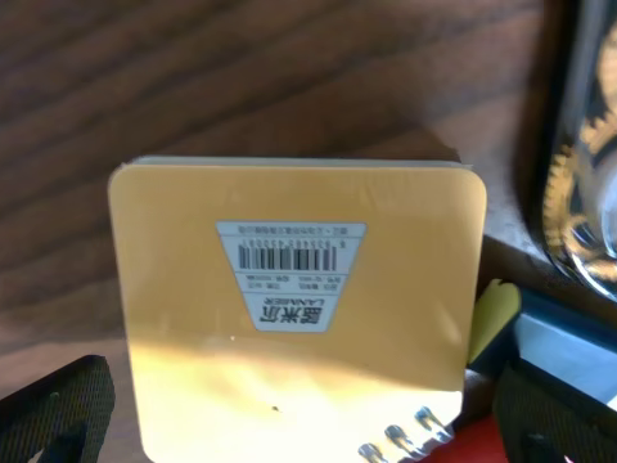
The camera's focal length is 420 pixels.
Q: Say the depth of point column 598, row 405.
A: Approximately 71 mm.
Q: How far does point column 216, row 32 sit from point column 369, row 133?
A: Approximately 39 mm.
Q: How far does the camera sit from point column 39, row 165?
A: Approximately 97 mm.
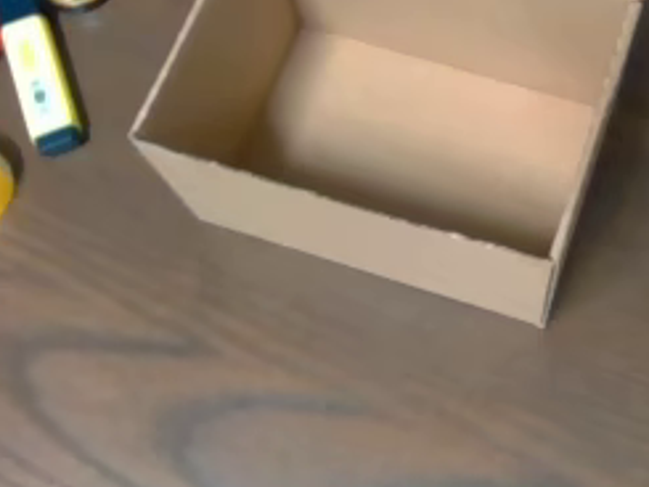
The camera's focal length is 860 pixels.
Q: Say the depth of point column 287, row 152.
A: Approximately 483 mm.
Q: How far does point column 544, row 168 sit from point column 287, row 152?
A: Approximately 140 mm.
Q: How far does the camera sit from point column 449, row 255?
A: Approximately 368 mm.
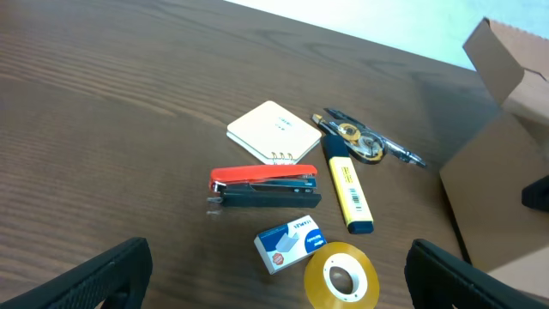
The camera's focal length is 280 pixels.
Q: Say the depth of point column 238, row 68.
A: Approximately 396 mm.
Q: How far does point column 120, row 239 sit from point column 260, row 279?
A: Approximately 110 mm.
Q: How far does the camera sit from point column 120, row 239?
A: Approximately 208 mm.
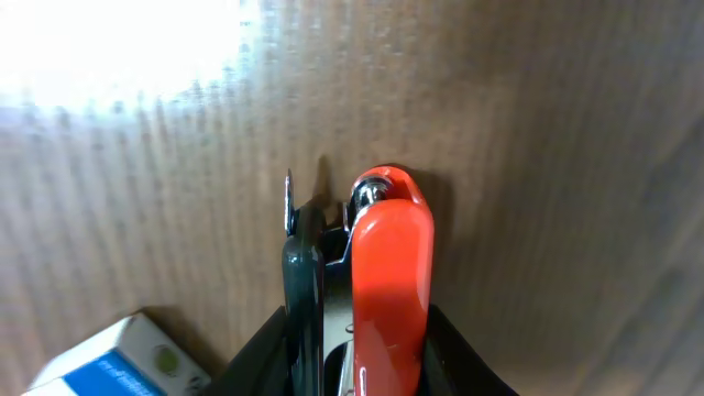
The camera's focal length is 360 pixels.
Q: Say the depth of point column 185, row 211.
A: Approximately 86 mm.
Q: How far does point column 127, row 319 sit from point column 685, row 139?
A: Approximately 143 mm.
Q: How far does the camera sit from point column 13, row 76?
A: Approximately 73 mm.
